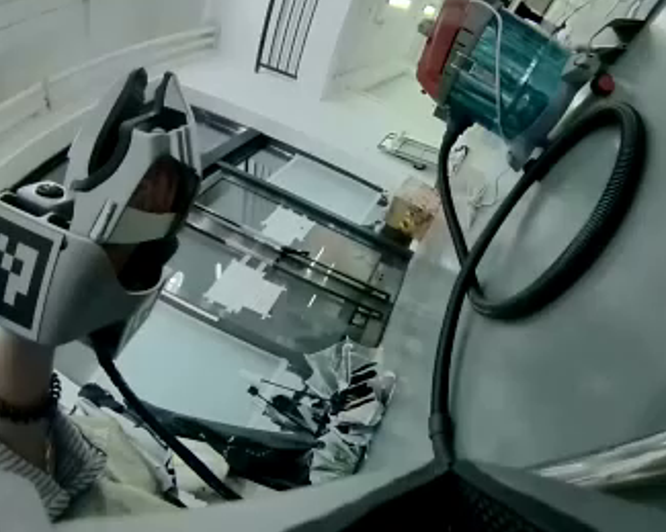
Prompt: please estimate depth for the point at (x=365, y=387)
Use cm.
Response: Close to 131.1 centimeters.

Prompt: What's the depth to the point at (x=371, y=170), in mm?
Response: Somewhere near 4120 millimeters.

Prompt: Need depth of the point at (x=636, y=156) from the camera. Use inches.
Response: Around 11.5 inches.

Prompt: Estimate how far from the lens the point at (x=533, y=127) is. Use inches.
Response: About 25.2 inches.

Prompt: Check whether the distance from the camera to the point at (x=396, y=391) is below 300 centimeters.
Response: Yes

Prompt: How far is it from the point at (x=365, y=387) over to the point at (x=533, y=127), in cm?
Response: It's about 117.6 centimeters.

